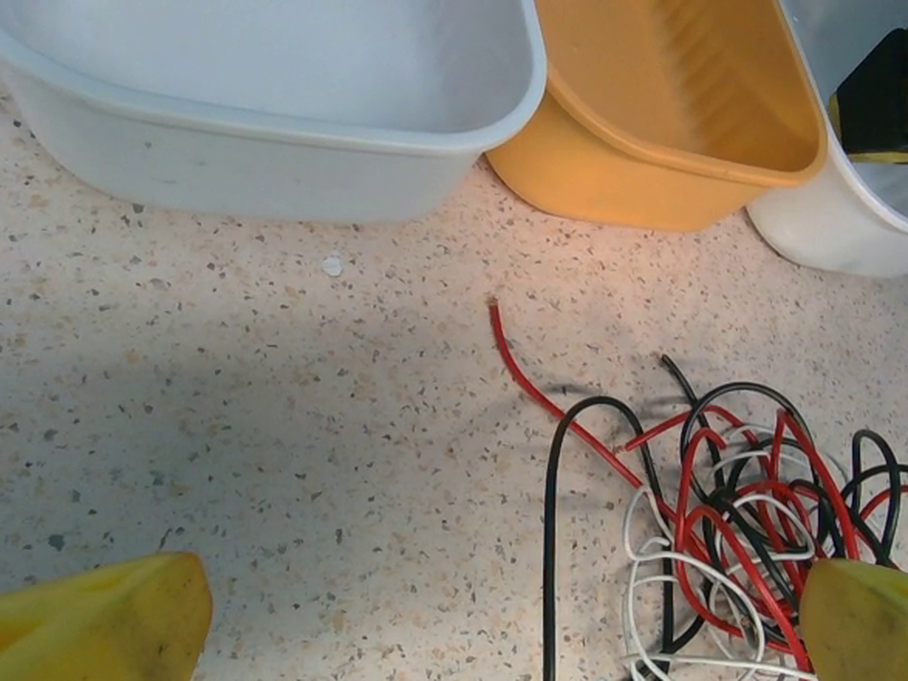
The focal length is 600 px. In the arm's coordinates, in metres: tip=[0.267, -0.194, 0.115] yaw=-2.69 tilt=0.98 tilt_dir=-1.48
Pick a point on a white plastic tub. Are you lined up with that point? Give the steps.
White plastic tub: at (163, 123)
Where the gripper would land if it went straight down: (343, 611)
Error right in the picture ≈ -0.070 m
Error up in the picture ≈ 0.104 m
Picture right, in the arm's axes = (cos(yaw), sin(yaw)) = (cos(-2.69), sin(-2.69)) = (-0.900, -0.436)
Picture up, in the arm's axes = (-sin(yaw), cos(yaw)) = (0.436, -0.900)
Move = error right × picture right + error up × picture up = -0.070 × (-0.900, -0.436) + 0.104 × (0.436, -0.900) = (0.108, -0.063) m
New position = tip + move = (0.267, -0.194) + (0.108, -0.063) = (0.375, -0.257) m
Distance to move = √(0.108² + (-0.063)²) = 0.125 m
Lined up (within 0.02 m)? 0.125 ≥ 0.02, so no
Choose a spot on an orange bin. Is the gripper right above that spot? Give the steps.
Orange bin: at (678, 112)
Where the gripper would land if it went straight down: (343, 611)
Error right in the picture ≈ 0.155 m
Error up in the picture ≈ 0.262 m
Picture right, in the arm's axes = (cos(yaw), sin(yaw)) = (cos(-2.69), sin(-2.69)) = (-0.900, -0.436)
Picture up, in the arm's axes = (-sin(yaw), cos(yaw)) = (0.436, -0.900)
Move = error right × picture right + error up × picture up = 0.155 × (-0.900, -0.436) + 0.262 × (0.436, -0.900) = (-0.025, -0.303) m
New position = tip + move = (0.267, -0.194) + (-0.025, -0.303) = (0.242, -0.497) m
Distance to move = √((-0.025)² + (-0.303)²) = 0.304 m
Lined up (within 0.02 m)? 0.304 ≥ 0.02, so no
